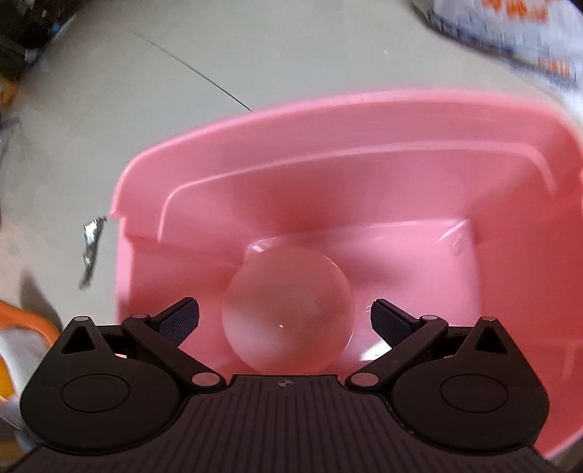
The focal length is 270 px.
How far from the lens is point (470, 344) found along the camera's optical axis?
0.066 m

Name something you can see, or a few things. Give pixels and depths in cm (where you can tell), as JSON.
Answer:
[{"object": "translucent ball", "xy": [288, 309]}, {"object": "tiled floor", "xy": [145, 109], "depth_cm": 30.8}, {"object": "printed plastic bag", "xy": [510, 33]}, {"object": "pink bin", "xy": [364, 175]}]

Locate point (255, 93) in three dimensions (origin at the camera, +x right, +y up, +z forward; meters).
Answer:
(-0.033, 0.158, 0.268)

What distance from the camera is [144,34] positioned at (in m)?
0.400

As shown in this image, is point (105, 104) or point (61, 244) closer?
point (61, 244)

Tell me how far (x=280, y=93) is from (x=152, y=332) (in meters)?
0.260

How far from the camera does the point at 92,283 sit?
10.14 inches

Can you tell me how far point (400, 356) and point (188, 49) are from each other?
0.455 m

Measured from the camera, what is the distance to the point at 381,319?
0.392ft

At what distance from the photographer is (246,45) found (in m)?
0.298

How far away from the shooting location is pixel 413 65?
0.773 ft

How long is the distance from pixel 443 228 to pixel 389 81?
0.165 meters

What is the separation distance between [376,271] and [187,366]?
0.159 m

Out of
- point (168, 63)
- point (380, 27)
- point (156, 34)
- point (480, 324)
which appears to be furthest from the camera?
point (156, 34)

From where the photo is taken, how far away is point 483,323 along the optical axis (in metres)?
0.077

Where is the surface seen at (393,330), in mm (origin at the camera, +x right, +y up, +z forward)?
(47, -41, 107)

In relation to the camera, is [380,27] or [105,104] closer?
[380,27]

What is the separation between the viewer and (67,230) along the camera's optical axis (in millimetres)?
292
